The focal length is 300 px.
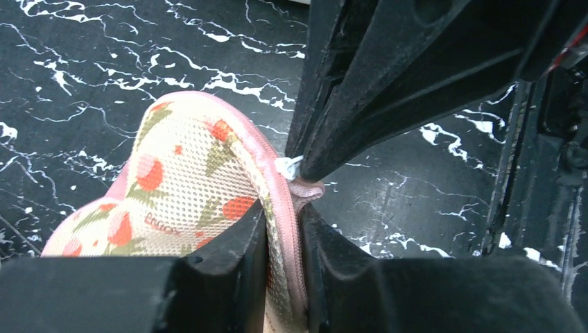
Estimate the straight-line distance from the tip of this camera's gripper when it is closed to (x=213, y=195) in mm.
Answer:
37

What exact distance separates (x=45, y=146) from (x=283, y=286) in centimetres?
34.2

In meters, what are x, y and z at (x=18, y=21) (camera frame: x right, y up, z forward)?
(-0.320, 0.174, 0.351)

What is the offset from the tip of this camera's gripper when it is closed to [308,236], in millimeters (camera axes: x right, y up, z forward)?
(8, -3, -53)

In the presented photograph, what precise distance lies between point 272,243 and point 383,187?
22.5cm

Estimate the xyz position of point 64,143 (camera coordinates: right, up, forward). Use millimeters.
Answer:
(-240, 27, 318)

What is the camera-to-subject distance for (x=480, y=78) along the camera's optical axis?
0.323 ft

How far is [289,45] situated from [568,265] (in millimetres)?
365

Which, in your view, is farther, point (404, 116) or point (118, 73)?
point (118, 73)

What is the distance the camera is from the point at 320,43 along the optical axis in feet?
0.286

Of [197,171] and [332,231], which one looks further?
[197,171]

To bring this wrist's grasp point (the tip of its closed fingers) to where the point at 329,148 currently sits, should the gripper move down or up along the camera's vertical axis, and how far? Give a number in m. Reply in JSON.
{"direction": "up", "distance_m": 0.026}

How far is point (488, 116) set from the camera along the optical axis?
32.3cm

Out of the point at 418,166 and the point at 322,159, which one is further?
the point at 418,166

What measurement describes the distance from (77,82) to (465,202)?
44.0 centimetres

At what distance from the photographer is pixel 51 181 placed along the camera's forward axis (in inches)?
12.17

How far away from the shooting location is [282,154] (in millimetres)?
314

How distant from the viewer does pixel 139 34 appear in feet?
1.137

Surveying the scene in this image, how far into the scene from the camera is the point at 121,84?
13.09 inches

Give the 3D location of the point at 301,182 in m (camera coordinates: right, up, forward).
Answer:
(0.005, -0.005, 0.118)

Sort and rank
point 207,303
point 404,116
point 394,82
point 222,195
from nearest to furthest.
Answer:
1. point 207,303
2. point 394,82
3. point 404,116
4. point 222,195

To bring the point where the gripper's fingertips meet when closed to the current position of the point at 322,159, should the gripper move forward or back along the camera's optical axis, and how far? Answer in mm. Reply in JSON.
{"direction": "back", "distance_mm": 44}

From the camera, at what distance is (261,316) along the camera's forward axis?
0.299 feet

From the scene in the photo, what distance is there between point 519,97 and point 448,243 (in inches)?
7.22

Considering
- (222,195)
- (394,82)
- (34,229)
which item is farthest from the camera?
(34,229)

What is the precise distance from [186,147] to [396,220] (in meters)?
0.227

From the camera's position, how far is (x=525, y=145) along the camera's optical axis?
0.316 meters
